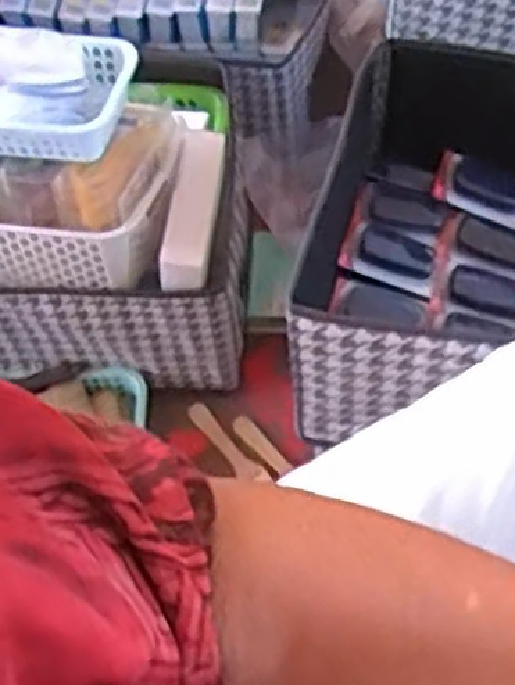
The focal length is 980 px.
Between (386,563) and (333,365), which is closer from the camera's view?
(386,563)

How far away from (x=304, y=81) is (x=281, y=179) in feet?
0.373

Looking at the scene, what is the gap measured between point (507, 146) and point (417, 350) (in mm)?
278

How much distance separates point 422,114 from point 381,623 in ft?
2.050

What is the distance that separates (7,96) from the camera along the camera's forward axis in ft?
2.635

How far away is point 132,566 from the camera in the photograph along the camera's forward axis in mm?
286

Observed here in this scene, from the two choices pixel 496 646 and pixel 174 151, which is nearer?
pixel 496 646

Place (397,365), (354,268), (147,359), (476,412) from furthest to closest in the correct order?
(147,359), (354,268), (397,365), (476,412)

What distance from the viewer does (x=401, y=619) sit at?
0.980 ft

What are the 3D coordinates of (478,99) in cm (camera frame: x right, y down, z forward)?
(19.1, -21.0, 82.6)

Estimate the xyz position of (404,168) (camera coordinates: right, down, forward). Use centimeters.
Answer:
(13.4, -15.8, 87.8)

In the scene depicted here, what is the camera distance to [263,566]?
31.0 centimetres

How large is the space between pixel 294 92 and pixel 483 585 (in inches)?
32.82

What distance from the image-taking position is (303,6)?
3.949 ft

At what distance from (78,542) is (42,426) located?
34 mm

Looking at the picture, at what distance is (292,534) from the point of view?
31.5 cm

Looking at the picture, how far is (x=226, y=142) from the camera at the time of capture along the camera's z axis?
3.081 ft

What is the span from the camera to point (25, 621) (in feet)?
0.713

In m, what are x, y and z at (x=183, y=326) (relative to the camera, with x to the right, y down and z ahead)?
(-0.068, -0.016, 0.915)

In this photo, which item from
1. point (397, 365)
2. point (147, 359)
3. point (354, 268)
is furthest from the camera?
point (147, 359)

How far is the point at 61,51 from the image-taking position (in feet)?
2.777

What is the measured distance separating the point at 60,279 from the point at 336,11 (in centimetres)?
55.5
